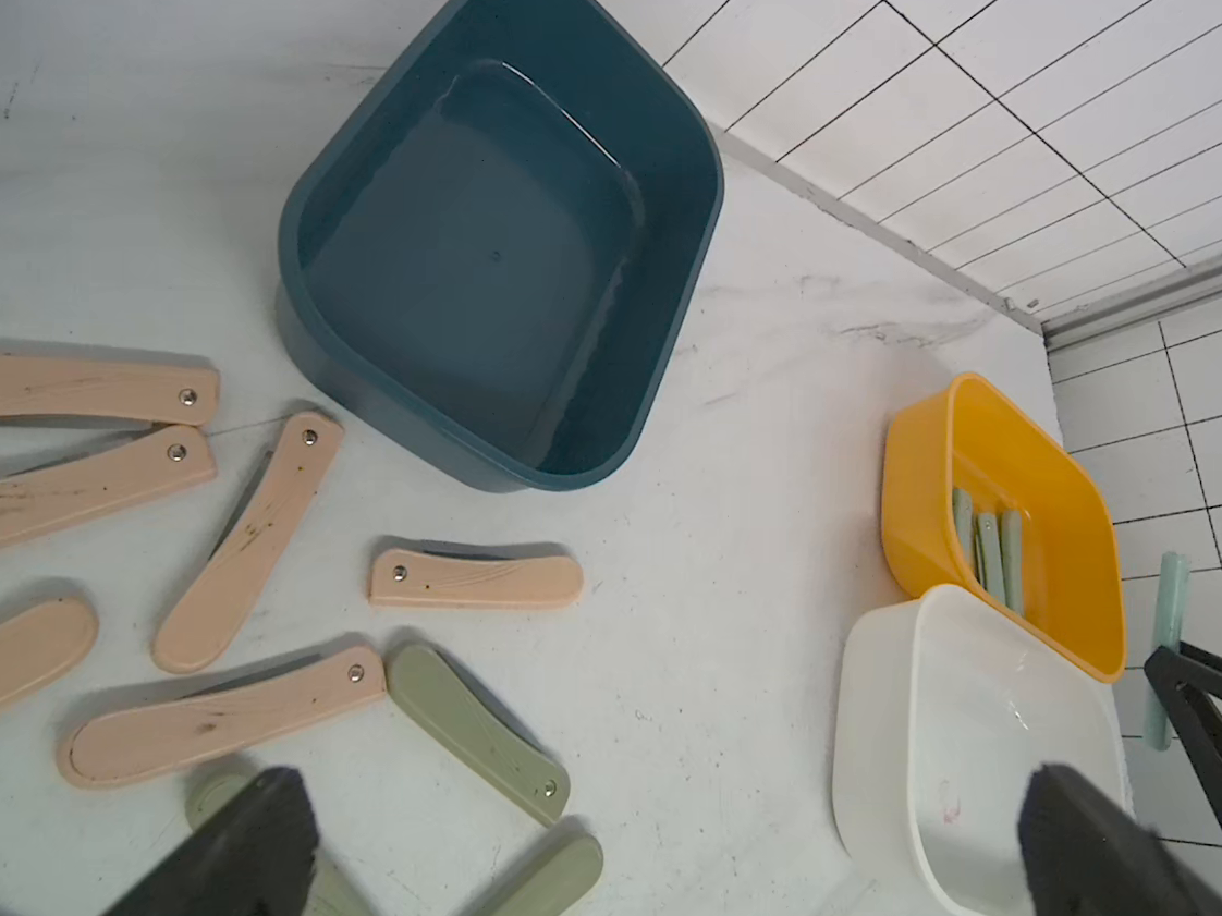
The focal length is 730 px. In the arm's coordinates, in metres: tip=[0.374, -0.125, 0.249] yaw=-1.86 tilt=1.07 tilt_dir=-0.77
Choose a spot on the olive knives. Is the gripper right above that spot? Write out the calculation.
Olive knives: at (477, 735)
Going straight down, the gripper lands at: (230, 759)
Offset right in the image ~ 0.089 m
Offset up in the image ~ 0.007 m
Image right, in the arm's axes = (cos(yaw), sin(yaw)) = (cos(-1.86), sin(-1.86)) = (-0.285, -0.958)
Image up, in the arm's axes = (-sin(yaw), cos(yaw)) = (0.958, -0.285)
Move = offset right * image right + offset up * image up = 0.089 * (-0.285, -0.958) + 0.007 * (0.958, -0.285) = (-0.019, -0.087) m
Target = tip + move = (0.374, -0.125) + (-0.019, -0.087) = (0.355, -0.212) m
Length of the move = sqrt((-0.019)**2 + (-0.087)**2) = 0.089 m
Lined up (within 0.02 m)? 0.089 >= 0.02, so no
